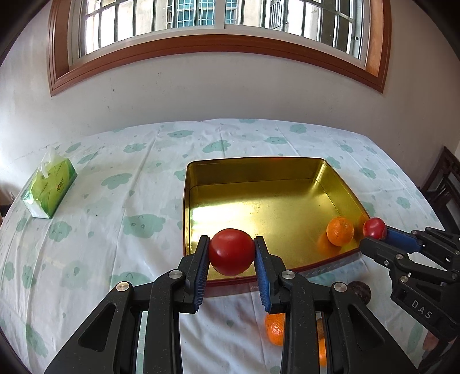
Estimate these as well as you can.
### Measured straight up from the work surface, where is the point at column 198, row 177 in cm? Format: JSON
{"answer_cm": 2.1}

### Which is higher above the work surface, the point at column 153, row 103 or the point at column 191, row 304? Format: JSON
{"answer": "point at column 191, row 304"}

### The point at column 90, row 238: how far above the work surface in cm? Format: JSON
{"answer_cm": 0.0}

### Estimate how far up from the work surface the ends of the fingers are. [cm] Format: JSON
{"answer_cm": 7.7}

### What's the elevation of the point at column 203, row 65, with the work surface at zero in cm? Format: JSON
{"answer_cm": 16.4}

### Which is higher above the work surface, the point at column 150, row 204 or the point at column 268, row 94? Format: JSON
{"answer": "point at column 268, row 94"}

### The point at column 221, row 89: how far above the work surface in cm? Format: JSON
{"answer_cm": 7.6}

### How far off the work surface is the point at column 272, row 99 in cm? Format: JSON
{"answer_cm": 4.5}

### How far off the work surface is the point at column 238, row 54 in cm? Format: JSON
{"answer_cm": 20.6}

